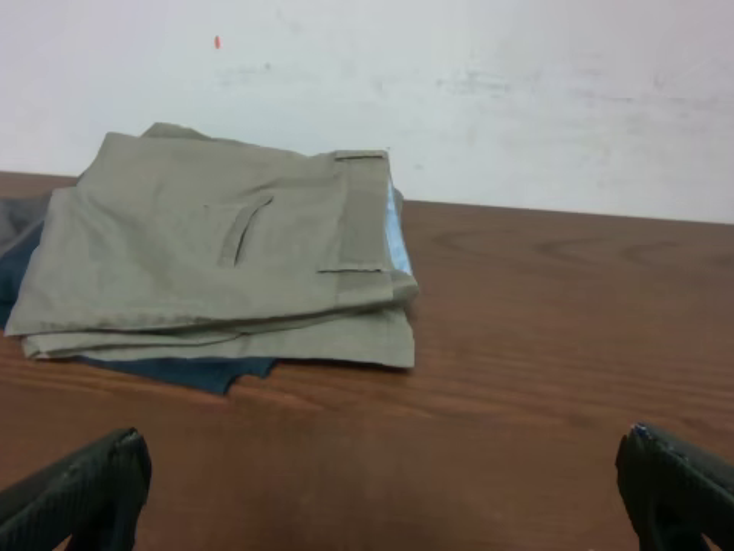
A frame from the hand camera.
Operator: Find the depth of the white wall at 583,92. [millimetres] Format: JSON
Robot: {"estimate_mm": 536}
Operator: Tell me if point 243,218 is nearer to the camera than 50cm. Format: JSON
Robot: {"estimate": true}
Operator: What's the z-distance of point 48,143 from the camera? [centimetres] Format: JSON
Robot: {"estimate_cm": 61.6}
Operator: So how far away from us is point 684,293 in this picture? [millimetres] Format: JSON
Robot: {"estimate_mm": 459}
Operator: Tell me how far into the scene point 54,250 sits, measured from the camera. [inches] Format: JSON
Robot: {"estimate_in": 13.9}
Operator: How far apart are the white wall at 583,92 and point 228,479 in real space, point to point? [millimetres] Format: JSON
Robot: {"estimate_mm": 516}
